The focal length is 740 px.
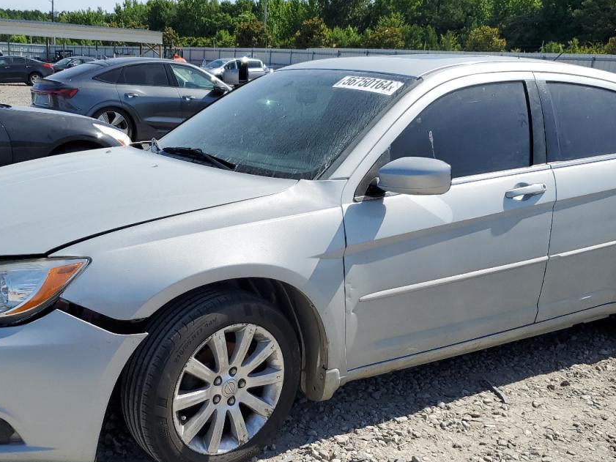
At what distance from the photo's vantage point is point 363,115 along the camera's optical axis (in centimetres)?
335

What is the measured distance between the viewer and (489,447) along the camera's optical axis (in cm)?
327

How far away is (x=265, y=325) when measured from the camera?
2.83m

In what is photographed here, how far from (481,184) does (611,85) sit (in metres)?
1.29

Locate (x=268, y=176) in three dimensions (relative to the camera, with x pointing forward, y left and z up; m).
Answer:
(3.17, 0.17, 0.23)

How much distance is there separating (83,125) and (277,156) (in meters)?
4.29

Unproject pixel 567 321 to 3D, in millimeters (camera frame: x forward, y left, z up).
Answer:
(3946, -1383, -486)

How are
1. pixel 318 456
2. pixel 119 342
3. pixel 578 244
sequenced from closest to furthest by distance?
pixel 119 342 → pixel 318 456 → pixel 578 244

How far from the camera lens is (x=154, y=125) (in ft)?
41.9

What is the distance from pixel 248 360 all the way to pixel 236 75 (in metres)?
3.73

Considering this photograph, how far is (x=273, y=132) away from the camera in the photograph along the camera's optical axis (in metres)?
3.51

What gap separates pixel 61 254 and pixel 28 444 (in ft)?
2.19

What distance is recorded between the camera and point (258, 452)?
9.75 feet

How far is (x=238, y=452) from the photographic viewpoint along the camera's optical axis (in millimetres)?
2890

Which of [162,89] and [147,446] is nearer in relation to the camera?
[147,446]

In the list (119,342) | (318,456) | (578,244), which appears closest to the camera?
(119,342)

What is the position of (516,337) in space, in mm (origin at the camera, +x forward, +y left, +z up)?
(3752, -1058, -542)

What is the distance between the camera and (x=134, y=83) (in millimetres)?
12683

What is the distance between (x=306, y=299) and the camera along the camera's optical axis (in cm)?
296

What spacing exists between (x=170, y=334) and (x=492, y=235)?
5.38 ft

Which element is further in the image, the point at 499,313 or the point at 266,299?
the point at 499,313

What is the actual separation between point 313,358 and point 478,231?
3.24 feet

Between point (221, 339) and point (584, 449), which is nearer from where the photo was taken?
point (221, 339)
